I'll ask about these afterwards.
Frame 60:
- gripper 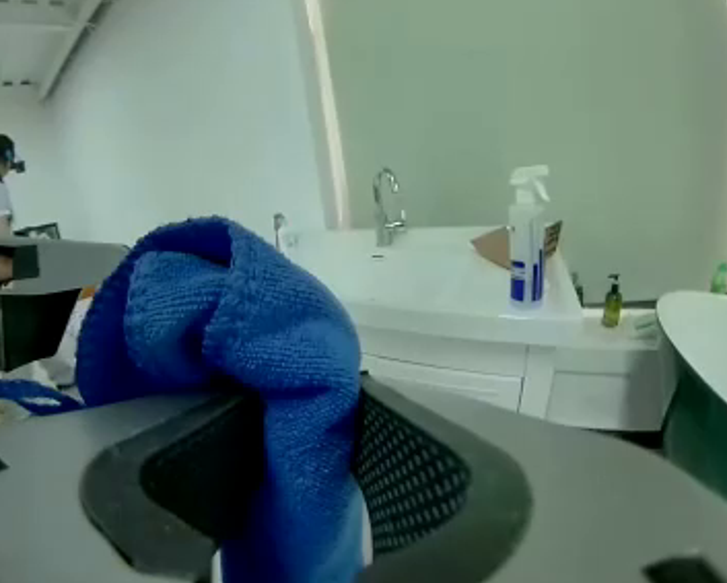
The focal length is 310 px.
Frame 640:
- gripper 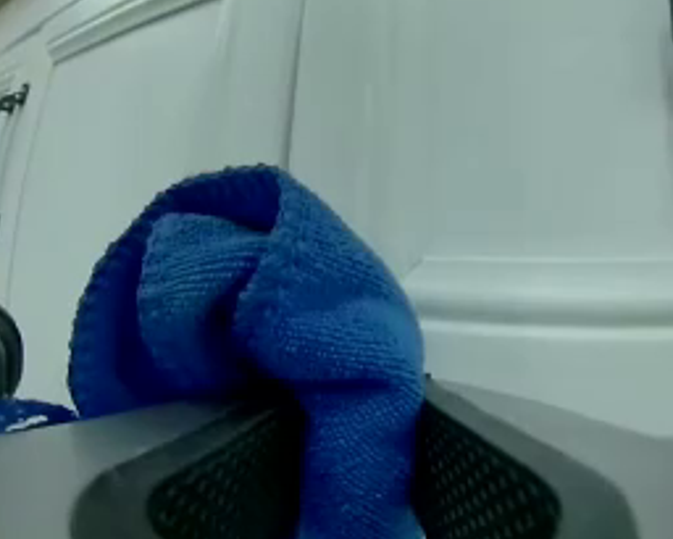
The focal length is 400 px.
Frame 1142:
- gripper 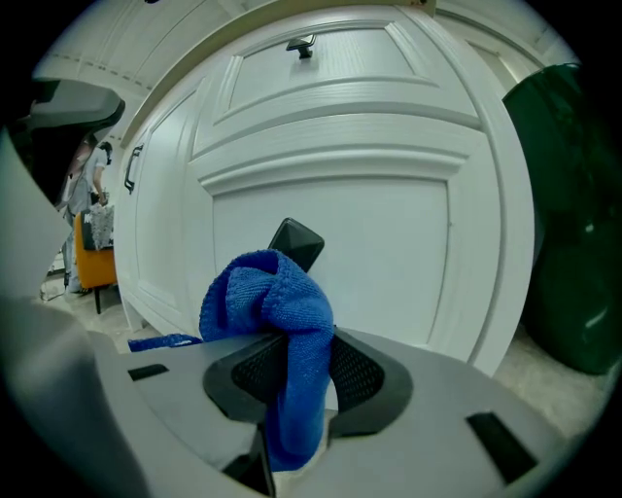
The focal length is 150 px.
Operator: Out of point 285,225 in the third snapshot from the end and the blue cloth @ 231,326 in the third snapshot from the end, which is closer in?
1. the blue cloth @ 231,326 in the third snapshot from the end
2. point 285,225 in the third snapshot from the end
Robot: 1.
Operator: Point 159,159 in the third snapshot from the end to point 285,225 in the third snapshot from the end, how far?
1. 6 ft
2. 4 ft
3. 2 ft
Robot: 2.
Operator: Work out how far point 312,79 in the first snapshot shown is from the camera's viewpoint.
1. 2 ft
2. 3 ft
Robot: 2.
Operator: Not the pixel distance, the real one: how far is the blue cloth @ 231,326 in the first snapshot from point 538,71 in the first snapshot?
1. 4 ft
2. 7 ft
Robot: 1.
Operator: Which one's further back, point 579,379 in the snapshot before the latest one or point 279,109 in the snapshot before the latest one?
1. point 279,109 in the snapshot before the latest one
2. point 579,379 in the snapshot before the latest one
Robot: 1.
